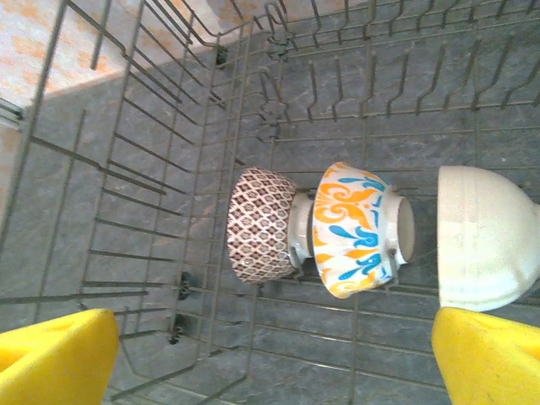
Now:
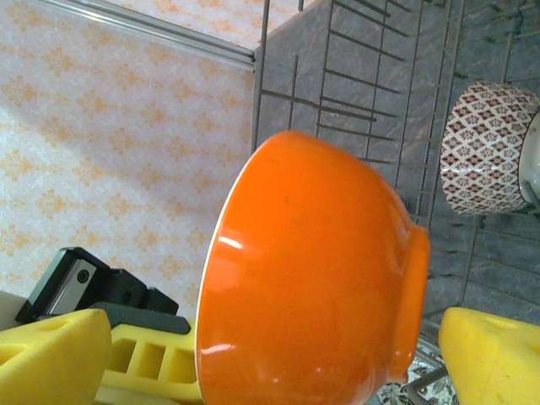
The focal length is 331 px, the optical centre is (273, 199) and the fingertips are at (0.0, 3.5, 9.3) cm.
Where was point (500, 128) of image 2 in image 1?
[273, 203]
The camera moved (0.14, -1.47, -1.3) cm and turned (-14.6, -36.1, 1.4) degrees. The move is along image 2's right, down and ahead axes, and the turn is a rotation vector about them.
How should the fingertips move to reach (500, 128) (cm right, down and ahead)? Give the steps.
Match in image 1: (273, 203)
Lens distortion: small
Corrected for the turn = (273, 203) rotated by (14.6, 36.1, -1.4) degrees = (519, 101)
Shift in y = 101 - 128 = -27 px
Pixels from centre = 101 - 199 = -98 px
Depth = (focal length * move down - pixels from centre * move ahead) / shift = (331 * (-1.47) - (-98) * (-1.3)) / (-27) = (-486.57 - 127.4) / (-27) = -613.97 / (-27) = 22.7 cm
Right of the camera: about 15.8 cm
Down from the camera: about -4.9 cm
Offset = (right, down, depth) - fingertips = (15.8, -4.9, 22.7) - (0.0, 3.5, 9.3) = (15.8, -8.4, 13.4) cm
Between the fingers? no
